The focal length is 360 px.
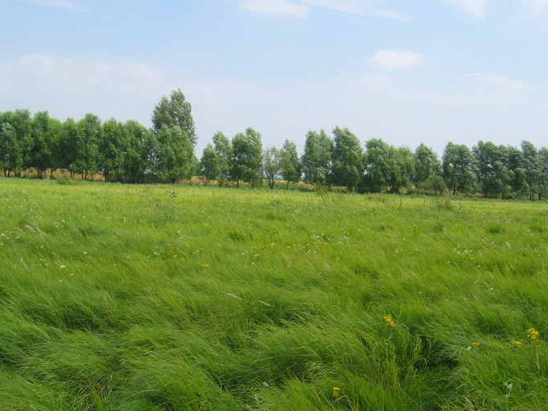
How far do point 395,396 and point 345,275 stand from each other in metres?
2.24

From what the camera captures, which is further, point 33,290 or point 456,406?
point 33,290

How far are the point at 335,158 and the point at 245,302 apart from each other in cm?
6181

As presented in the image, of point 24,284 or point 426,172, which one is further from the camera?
point 426,172

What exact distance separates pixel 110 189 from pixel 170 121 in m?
50.1

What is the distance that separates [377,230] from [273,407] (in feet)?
21.6

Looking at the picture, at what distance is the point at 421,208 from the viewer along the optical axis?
525 inches

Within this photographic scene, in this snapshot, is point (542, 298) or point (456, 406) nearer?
point (456, 406)

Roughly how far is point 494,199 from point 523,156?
56.1 ft

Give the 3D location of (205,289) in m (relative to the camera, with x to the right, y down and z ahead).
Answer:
(-0.75, 0.91, 3.92)

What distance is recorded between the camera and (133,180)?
61.9 m

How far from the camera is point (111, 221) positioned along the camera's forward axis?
820 cm

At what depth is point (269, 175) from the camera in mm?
64413

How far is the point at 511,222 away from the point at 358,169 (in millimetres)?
53066

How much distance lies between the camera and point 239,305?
352cm

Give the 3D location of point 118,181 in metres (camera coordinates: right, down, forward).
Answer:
(-26.28, -3.99, 61.67)

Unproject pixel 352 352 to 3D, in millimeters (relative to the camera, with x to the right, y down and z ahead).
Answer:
(575, 1076, 2614)

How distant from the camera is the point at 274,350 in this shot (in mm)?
2689

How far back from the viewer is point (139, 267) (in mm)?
4615

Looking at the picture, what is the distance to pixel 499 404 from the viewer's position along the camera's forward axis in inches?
80.1

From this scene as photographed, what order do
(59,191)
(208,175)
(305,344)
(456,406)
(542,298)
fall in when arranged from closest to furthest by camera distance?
(456,406) < (305,344) < (542,298) < (59,191) < (208,175)

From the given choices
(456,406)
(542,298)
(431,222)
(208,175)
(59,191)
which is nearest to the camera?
(456,406)

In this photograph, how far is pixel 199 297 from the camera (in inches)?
143
